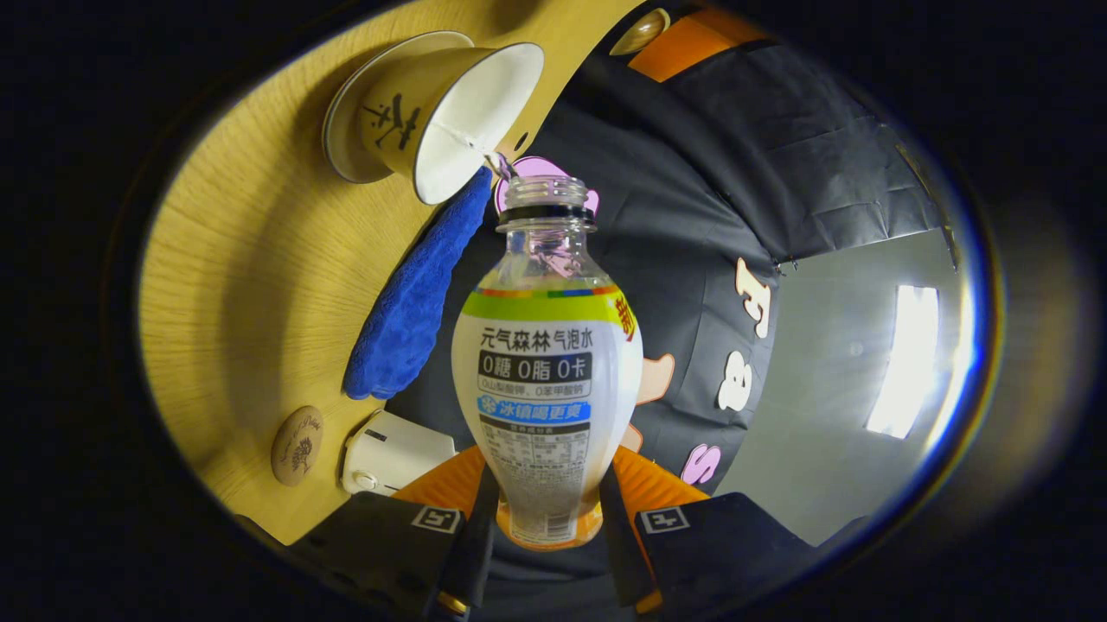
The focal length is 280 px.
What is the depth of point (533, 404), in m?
0.064
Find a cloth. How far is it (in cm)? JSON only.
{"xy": [393, 346], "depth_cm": 29.2}
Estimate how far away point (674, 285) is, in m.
0.797
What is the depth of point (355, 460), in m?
0.243
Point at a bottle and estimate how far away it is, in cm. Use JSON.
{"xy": [547, 335], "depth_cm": 6.4}
